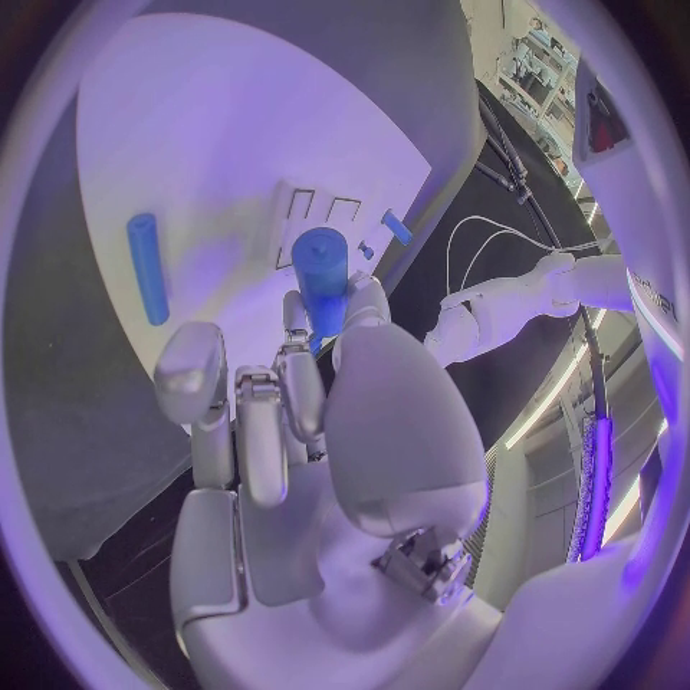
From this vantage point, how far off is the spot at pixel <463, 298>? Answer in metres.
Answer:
Somewhere near 0.333 metres.
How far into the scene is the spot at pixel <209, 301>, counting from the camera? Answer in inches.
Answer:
It's roughly 5.0 inches from the lens.
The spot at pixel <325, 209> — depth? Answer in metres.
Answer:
The camera is 0.150 metres from the spot at pixel <325, 209>.
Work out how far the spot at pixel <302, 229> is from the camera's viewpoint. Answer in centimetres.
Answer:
Approximately 14.0 centimetres.
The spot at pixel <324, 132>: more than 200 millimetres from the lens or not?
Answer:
No.
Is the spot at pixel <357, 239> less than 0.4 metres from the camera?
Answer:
Yes.
